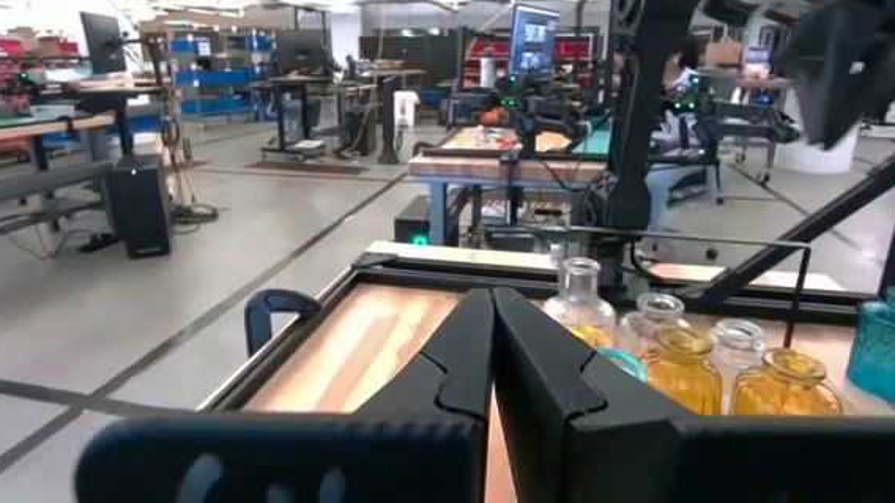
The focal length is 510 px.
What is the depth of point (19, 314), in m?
2.581
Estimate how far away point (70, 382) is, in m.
2.033
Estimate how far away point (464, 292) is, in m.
0.768
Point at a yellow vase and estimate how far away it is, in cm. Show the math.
Position in the image: (683, 371)
Opposite edges: (651, 350), (720, 384)
Size in the image = sqrt((720 - 651)^2 + (384 - 350)^2) = 77 px
True size: about 4.8 cm
Distance = focal length * true size / size in the image = 510 * 4.8 / 77 = 31.8 cm
